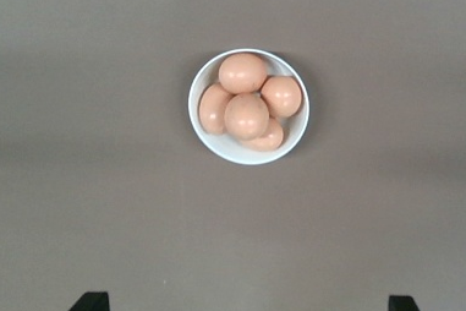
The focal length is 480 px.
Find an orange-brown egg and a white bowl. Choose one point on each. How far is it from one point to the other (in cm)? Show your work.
Orange-brown egg: at (283, 94), depth: about 46.5 cm
White bowl: at (223, 146), depth: about 49.8 cm
Difference across the image: about 8.1 cm
Depth difference = 49.8 - 46.5 = 3.3 cm
Total distance = sqrt(difference across the image^2 + depth difference^2) = sqrt(8.1^2 + 3.3^2) = 8.7 cm
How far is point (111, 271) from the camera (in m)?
0.607
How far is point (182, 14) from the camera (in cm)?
48.5
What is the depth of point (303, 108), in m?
0.484
